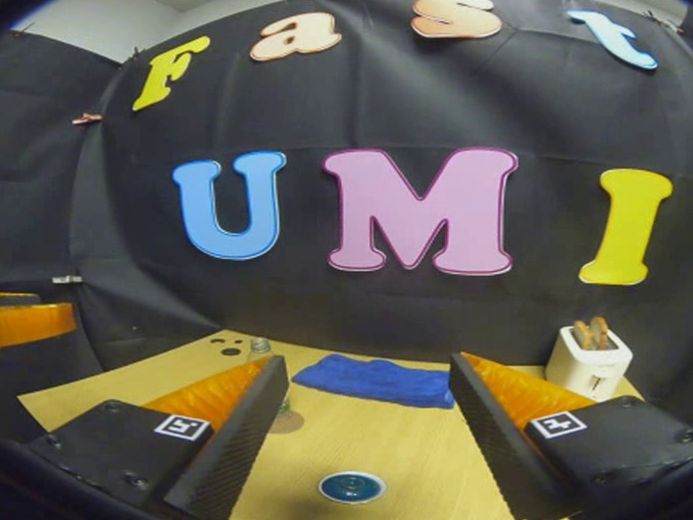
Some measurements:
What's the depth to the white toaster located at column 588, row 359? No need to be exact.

464 mm

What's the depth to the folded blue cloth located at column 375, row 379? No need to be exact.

701 mm

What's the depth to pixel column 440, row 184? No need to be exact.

634 mm

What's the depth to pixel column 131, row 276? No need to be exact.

857 mm

